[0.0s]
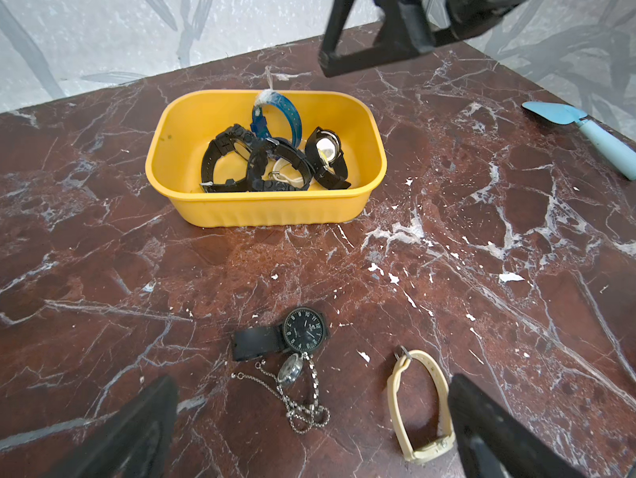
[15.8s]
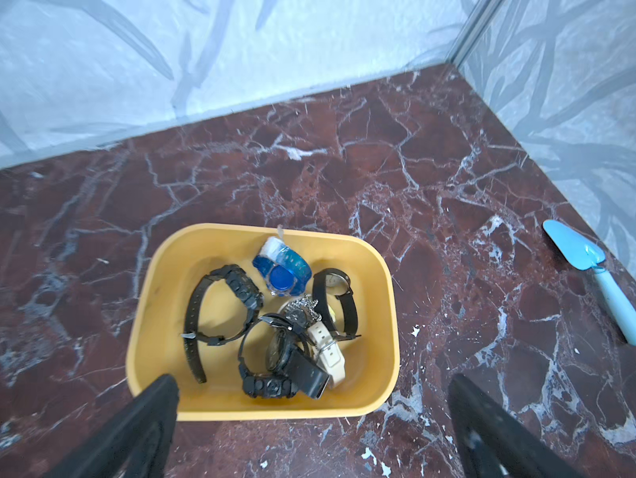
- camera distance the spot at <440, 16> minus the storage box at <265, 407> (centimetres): 29.1
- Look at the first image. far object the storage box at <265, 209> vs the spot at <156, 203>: spot at <156, 203>
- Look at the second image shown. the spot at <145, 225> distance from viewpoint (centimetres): 33.1
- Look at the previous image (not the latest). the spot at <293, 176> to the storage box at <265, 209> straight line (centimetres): 9.5
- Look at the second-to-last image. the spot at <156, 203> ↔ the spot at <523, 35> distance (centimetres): 76.5
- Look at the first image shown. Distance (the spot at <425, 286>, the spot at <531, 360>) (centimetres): 11.1
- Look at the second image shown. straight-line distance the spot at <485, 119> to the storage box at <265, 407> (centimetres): 61.1
